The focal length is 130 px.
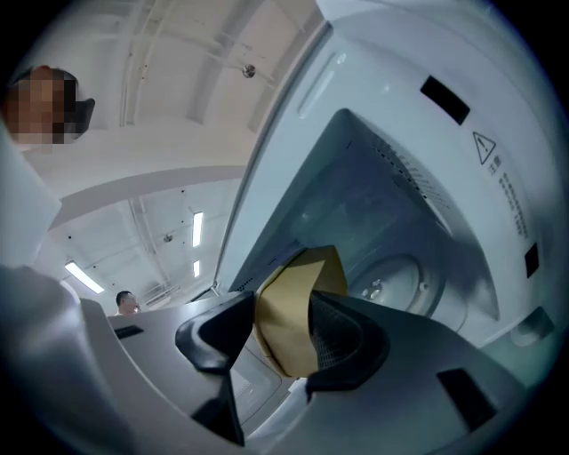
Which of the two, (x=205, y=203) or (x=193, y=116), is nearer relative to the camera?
(x=193, y=116)

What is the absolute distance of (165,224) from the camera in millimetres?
2868

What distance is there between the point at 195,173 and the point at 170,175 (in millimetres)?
259

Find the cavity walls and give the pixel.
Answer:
(404, 192)

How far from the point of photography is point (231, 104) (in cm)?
210.4

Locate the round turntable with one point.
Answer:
(396, 283)

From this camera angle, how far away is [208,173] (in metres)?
1.325

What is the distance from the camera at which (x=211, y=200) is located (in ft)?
12.181

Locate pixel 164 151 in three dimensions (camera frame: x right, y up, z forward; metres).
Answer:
(-1.237, 0.770, 1.039)

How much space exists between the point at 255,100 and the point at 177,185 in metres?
2.789

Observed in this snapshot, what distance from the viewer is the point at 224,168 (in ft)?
4.739

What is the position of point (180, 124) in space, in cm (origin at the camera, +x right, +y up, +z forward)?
(-163.3, 160.8, 155.2)

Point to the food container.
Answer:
(298,289)

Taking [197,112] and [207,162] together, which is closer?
[207,162]

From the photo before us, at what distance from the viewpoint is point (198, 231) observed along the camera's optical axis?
284.6 cm

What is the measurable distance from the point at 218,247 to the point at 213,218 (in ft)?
6.173

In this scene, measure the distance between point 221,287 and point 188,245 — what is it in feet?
16.470

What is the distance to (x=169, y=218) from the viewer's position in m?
2.856

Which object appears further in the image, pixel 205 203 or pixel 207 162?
pixel 205 203

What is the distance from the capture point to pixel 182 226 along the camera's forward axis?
11.200ft
